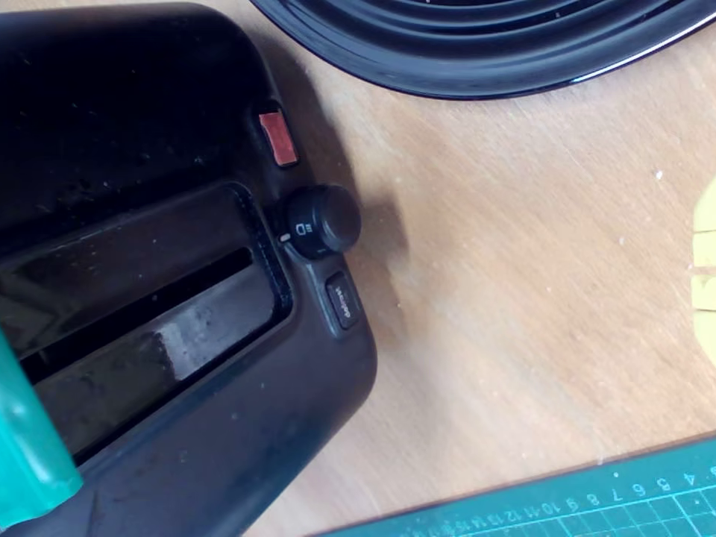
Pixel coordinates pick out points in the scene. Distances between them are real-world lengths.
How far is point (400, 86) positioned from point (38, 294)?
0.179 meters

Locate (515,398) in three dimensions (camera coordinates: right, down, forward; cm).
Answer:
(9.1, 7.5, 31.8)

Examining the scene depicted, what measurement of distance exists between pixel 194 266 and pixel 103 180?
46 mm

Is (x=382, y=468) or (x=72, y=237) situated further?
(x=382, y=468)

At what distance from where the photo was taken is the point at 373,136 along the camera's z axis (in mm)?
309

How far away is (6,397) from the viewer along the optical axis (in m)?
0.144

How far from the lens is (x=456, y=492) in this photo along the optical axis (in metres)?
0.371

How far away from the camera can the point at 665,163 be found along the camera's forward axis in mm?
232

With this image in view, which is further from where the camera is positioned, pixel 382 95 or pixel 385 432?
pixel 385 432

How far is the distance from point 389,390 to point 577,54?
9.19 inches

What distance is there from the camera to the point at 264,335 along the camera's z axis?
247mm

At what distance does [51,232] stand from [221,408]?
0.292 feet

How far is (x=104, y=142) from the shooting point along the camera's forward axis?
207mm

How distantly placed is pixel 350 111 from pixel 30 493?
0.762ft

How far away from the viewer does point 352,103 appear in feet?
1.009

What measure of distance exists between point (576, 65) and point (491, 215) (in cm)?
8.3

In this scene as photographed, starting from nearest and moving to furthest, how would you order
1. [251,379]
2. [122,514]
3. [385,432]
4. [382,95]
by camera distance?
1. [122,514]
2. [251,379]
3. [382,95]
4. [385,432]

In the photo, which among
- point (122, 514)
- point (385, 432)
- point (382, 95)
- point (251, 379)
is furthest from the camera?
point (385, 432)

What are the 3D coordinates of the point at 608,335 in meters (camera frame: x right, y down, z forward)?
(0.125, 0.033, 0.272)

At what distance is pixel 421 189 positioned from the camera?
303 millimetres

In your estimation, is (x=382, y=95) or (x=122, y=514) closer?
(x=122, y=514)

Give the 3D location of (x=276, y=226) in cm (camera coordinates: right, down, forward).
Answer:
(-3.9, -2.0, 26.5)

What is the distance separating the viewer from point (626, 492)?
296 millimetres
